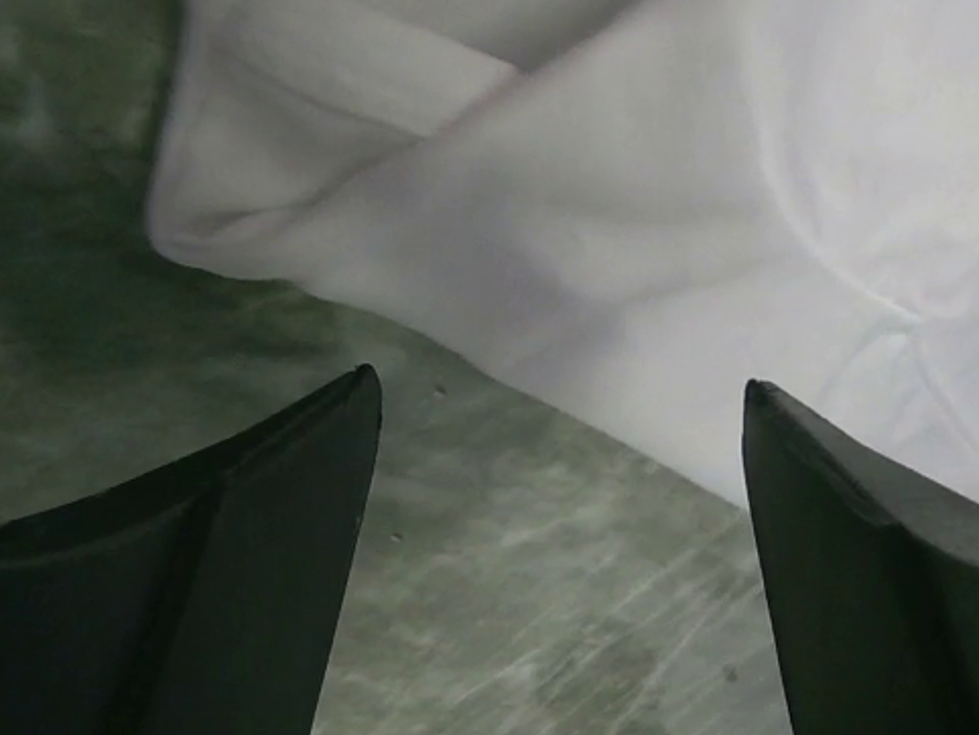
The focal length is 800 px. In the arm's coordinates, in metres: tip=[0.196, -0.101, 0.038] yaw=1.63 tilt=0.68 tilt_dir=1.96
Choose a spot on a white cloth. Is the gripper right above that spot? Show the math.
White cloth: at (663, 104)
Going straight down, the gripper lands at: (501, 335)
Gap right in the image ≈ 0.031 m
Gap up in the image ≈ 0.046 m
Image right, in the arm's axes = (cos(yaw), sin(yaw)) = (cos(1.63), sin(1.63)) = (-0.059, 0.998)
Image up, in the arm's axes = (-sin(yaw), cos(yaw)) = (-0.998, -0.059)
Move = gap right · image right + gap up · image up = 0.031 · (-0.059, 0.998) + 0.046 · (-0.998, -0.059) = (-0.048, 0.028) m
Target = tip + move = (0.196, -0.101) + (-0.048, 0.028) = (0.148, -0.073) m
Distance to move = √((-0.048)² + 0.028²) = 0.056 m
Lined up (within 0.02 m)? 0.056 ≥ 0.02, so no
